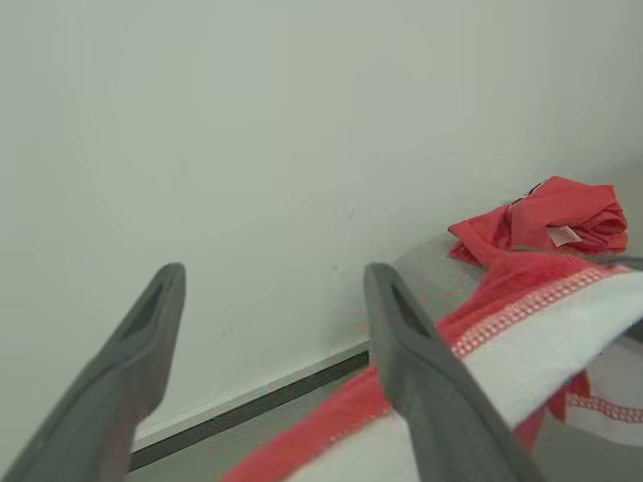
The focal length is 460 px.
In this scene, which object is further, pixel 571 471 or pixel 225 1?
pixel 225 1

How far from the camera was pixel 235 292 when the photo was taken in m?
0.70

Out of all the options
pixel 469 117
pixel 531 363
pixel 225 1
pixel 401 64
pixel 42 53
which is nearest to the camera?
pixel 531 363

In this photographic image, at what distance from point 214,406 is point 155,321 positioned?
0.71 meters

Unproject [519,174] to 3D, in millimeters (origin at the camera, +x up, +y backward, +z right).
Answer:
(139, -999, 412)

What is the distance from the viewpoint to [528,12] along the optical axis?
2.778 ft

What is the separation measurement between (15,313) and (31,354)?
65 millimetres

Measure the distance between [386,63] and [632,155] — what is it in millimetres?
871

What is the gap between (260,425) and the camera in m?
0.77

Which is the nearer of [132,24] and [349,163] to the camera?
[132,24]

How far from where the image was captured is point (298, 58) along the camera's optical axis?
0.63 metres

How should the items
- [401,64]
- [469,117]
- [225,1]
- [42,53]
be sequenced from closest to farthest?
[42,53] < [225,1] < [401,64] < [469,117]

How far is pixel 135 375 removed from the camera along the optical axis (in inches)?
3.11

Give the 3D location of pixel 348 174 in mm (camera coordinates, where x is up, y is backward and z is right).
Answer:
(108, -748, 43)

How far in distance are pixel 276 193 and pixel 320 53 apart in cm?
20.4

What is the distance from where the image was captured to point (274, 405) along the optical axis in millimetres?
808

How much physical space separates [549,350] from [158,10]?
0.54 meters

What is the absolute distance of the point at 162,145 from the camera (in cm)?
56.6

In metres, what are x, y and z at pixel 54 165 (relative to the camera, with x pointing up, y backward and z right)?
(0.089, -0.501, -0.309)

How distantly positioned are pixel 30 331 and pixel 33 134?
0.25m

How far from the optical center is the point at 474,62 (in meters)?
0.82

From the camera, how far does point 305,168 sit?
69.7cm

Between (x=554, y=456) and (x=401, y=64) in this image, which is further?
(x=401, y=64)
